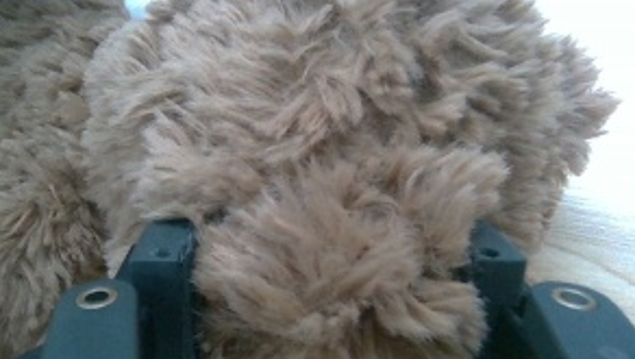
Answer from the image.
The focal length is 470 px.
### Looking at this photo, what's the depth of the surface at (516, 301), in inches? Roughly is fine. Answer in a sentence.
Looking through the camera, the surface at (516, 301) is about 3 in away.

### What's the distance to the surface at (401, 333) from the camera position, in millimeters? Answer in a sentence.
Relative to the camera, the surface at (401, 333) sits at a depth of 74 mm.

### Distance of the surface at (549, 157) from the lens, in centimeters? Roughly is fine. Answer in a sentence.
Seen from the camera, the surface at (549, 157) lies at a depth of 10 cm.

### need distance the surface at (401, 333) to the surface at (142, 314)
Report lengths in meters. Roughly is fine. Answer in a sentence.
The distance separating the surface at (401, 333) and the surface at (142, 314) is roughly 0.04 m.

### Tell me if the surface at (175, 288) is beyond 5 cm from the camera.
Yes

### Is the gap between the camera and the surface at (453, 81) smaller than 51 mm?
No

